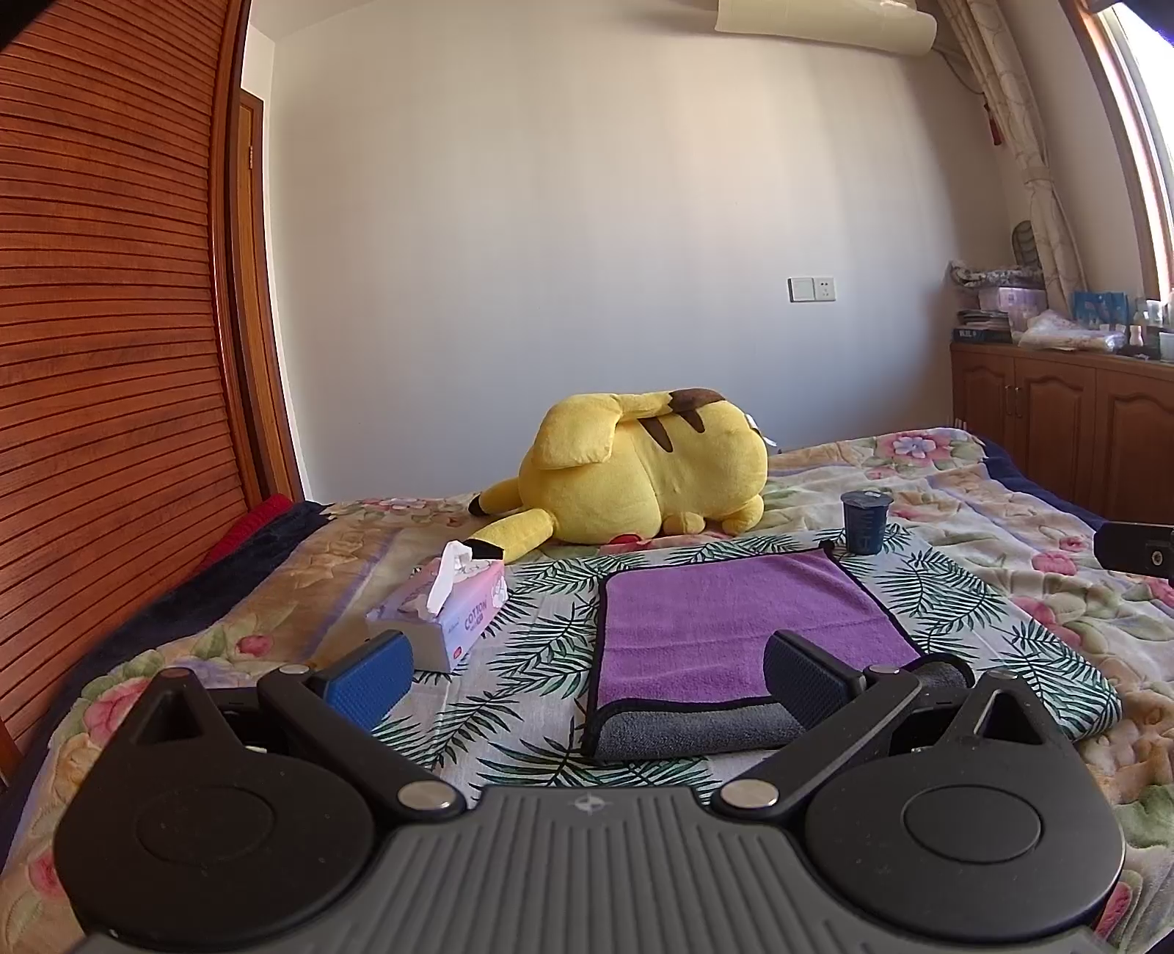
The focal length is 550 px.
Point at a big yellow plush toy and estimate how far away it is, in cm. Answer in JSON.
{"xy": [670, 461], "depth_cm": 78.8}
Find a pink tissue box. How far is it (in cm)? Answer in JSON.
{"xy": [438, 641], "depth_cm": 45.5}
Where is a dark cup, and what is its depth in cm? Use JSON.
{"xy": [866, 508], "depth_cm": 58.3}
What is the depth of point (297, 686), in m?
0.086
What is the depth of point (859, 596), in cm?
49.3
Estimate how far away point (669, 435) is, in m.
0.796
